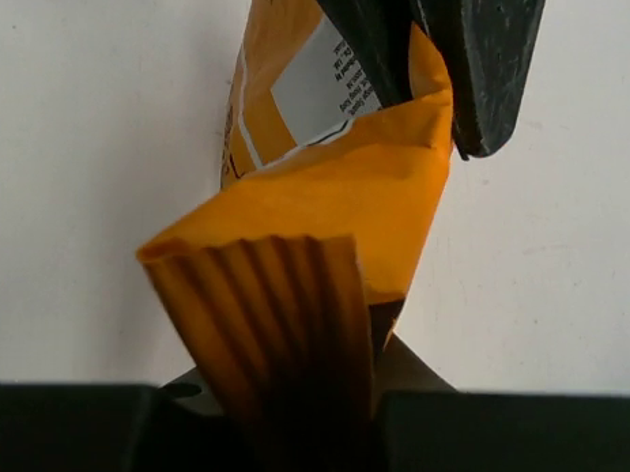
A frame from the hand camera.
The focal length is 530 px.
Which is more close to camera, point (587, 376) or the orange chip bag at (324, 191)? the orange chip bag at (324, 191)
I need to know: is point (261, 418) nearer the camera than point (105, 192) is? yes
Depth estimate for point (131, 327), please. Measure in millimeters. 260 millimetres
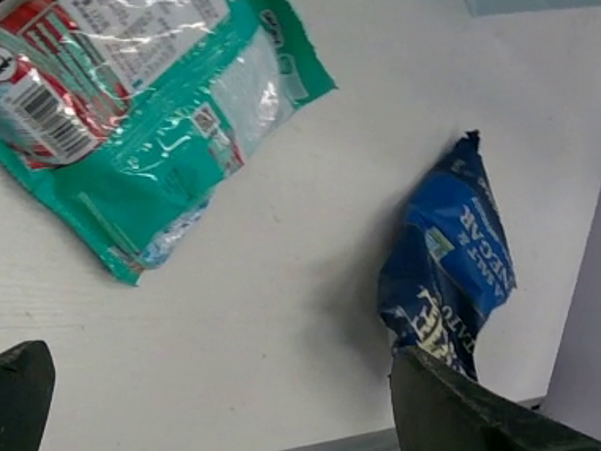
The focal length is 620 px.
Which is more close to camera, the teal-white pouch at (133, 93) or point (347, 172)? the teal-white pouch at (133, 93)
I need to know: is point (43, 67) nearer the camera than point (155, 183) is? yes
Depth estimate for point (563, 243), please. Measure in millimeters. 728 millimetres
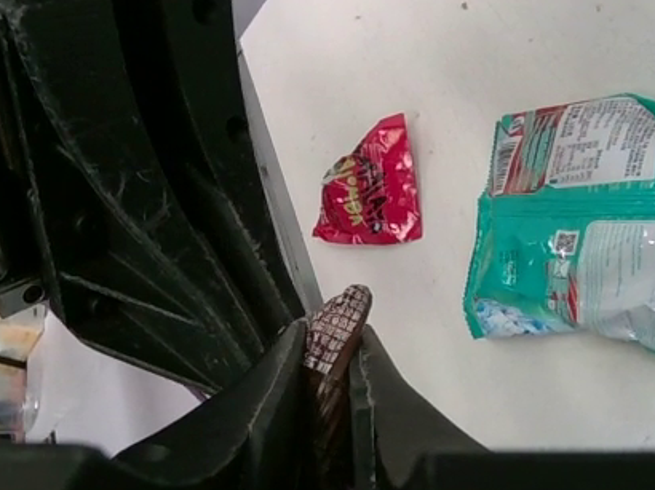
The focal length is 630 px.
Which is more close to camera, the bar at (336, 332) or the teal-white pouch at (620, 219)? the bar
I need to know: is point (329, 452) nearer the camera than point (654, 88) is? yes
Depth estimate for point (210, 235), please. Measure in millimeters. 179 millimetres
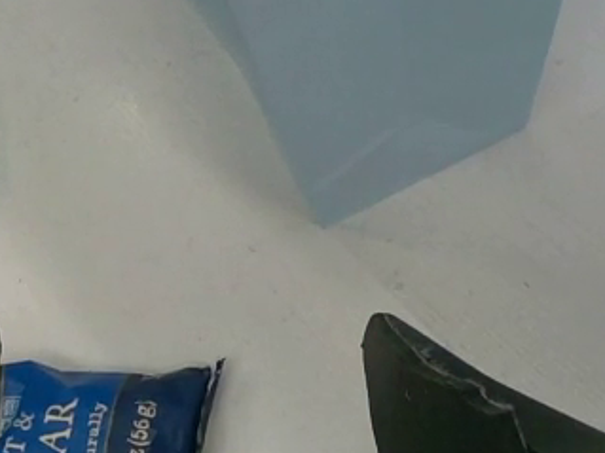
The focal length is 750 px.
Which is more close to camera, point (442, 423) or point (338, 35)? point (442, 423)
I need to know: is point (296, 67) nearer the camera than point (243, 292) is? yes
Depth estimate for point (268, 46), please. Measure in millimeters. 216 millimetres
